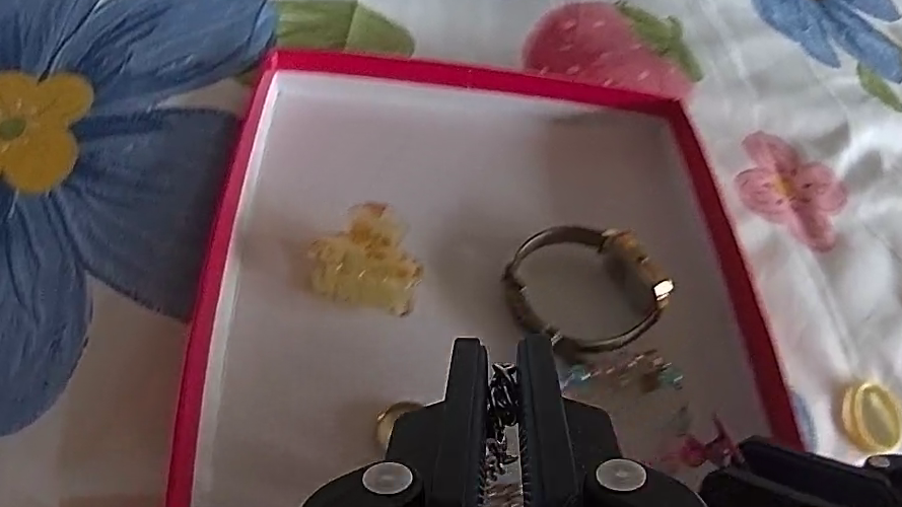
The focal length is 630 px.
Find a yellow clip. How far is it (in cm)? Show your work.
Position in the image: (361, 272)
Edges: (309, 243), (421, 266)
Apparent size = √((421 − 309)² + (266 − 243)²) = 114 px
True size ≈ 4.2 cm
Distance from the camera = focal length × true size ÷ apparent size = 630 × 4.2 ÷ 114 = 23.2 cm
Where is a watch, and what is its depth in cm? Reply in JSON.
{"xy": [586, 288], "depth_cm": 26.3}
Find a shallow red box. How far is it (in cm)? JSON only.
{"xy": [223, 233], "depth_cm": 21.4}
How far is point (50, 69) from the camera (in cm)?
24.7
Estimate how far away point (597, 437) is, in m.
0.090
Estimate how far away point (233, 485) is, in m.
0.179
